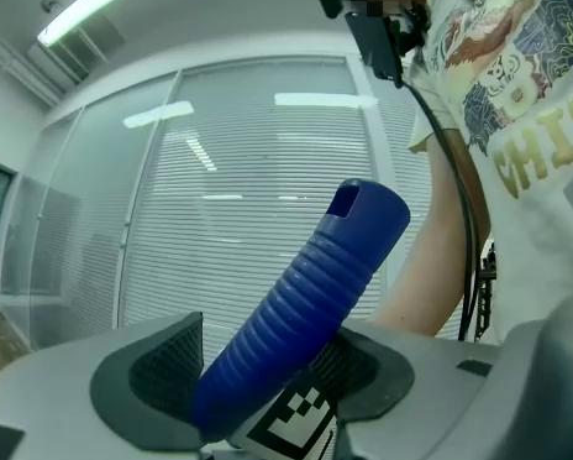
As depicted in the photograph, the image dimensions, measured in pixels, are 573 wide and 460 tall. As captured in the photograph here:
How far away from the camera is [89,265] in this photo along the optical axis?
0.698 m

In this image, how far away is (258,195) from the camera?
793 millimetres

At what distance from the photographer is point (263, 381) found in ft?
0.234

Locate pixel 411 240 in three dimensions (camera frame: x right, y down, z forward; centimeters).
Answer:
(53.7, 4.8, 74.8)

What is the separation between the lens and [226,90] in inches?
36.69

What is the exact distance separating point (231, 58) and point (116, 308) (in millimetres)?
1712

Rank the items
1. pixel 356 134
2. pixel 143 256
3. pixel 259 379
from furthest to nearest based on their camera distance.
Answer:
pixel 356 134 > pixel 143 256 > pixel 259 379

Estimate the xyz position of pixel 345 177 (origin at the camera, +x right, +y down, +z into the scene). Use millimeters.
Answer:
(264, -230, 811)

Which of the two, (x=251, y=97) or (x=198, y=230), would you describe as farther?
(x=251, y=97)

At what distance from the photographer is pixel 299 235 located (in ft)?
2.493

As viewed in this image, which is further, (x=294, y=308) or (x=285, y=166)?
(x=285, y=166)

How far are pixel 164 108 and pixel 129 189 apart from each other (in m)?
0.603

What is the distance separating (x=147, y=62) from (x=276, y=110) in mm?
1507

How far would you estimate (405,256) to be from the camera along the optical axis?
28.79 inches

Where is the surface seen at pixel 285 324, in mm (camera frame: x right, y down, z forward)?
(1, 38, 71)

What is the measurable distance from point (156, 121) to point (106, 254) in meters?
0.857

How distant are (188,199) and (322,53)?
50.83 inches

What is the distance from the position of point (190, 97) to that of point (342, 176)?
1056 millimetres

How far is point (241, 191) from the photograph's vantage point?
2.617 feet

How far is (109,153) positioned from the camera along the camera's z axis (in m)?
0.846

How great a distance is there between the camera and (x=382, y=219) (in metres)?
0.074

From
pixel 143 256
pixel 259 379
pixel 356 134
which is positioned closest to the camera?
pixel 259 379

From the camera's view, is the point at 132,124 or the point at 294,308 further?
the point at 132,124
